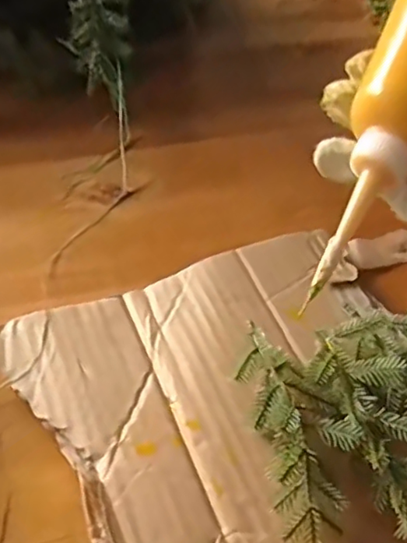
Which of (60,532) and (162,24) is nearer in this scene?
(60,532)

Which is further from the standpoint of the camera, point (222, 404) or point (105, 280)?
point (105, 280)

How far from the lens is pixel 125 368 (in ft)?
1.107

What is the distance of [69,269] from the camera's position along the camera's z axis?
40.3cm

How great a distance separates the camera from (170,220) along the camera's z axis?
0.435 m

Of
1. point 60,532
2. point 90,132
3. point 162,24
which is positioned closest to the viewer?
point 60,532

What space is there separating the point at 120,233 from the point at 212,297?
100 mm

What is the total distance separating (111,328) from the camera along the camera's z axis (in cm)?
35.9

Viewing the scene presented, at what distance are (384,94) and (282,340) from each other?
0.148 metres

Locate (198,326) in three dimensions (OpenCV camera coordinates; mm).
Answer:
(-3, 33, 354)

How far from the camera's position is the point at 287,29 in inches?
26.55

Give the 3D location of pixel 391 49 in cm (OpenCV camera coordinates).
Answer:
(9.3, -11.0, 29.2)

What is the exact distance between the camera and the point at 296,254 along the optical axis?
1.281ft

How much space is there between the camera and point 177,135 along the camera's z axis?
1.678 ft

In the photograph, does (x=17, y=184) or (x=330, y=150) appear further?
(x=17, y=184)

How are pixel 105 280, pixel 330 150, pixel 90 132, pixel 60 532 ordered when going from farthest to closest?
pixel 90 132 → pixel 105 280 → pixel 330 150 → pixel 60 532

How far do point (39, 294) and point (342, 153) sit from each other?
0.688ft

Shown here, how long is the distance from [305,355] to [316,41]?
0.455 m

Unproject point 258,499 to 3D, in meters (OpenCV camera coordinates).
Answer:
(0.027, 0.113, 0.278)

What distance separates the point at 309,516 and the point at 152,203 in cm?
26.4

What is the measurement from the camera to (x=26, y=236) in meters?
0.427

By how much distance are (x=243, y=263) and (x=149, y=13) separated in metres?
0.307

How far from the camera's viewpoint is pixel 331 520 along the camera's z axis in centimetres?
26.6
